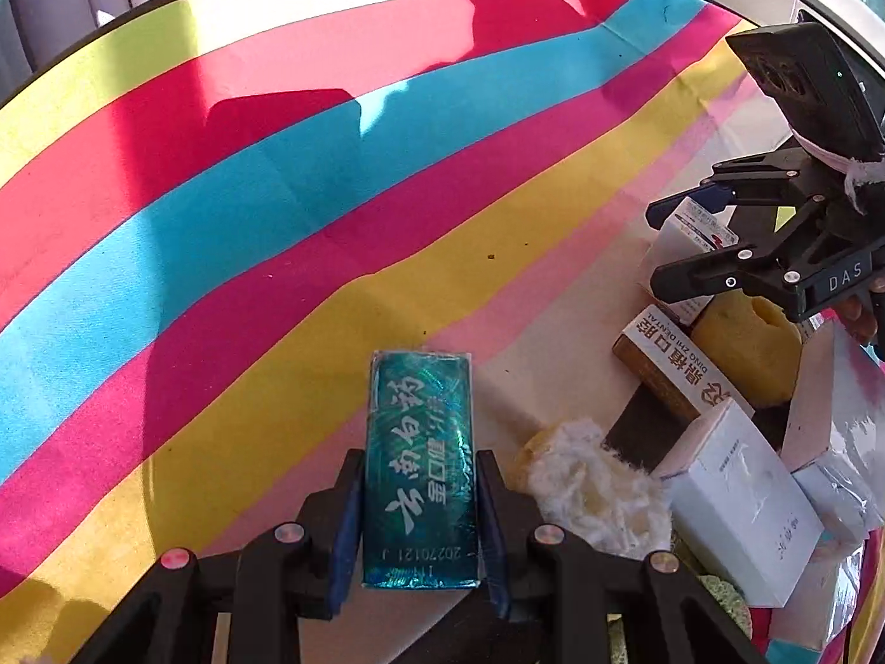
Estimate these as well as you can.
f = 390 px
Input: If you kept only the pixel columns with index below width / 2, would the part of the white box at (692, 231) still be visible?
Output: no
Input: If the camera were level and pointing due north, would the yellow sponge be toward the east or west?
Output: east
